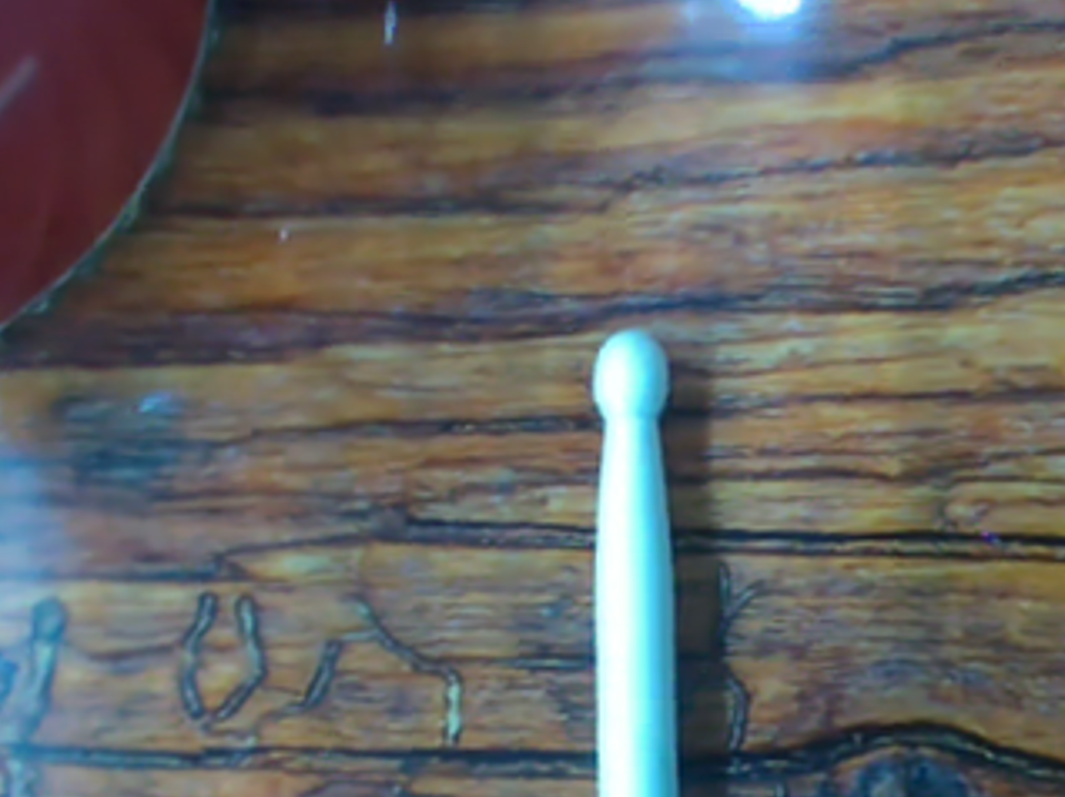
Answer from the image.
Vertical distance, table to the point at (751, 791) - 0 cm
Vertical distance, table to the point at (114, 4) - 6 cm
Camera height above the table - 30 cm
